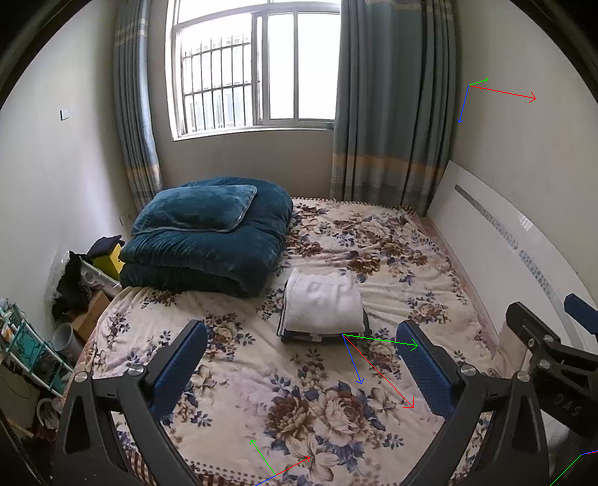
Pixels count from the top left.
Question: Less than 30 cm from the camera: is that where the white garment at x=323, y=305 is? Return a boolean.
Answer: False

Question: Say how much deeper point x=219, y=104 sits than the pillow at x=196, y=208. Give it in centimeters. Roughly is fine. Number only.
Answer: 59

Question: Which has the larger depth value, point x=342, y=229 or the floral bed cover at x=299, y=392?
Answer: point x=342, y=229

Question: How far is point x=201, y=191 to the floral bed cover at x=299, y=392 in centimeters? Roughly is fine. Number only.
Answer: 107

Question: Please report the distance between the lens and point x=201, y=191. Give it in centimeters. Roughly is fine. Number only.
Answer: 114

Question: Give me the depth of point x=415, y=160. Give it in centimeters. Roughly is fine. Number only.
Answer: 146

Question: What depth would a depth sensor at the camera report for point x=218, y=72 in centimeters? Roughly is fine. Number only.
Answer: 144

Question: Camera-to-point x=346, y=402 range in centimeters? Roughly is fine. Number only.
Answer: 60

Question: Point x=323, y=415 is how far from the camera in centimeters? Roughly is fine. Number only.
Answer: 56

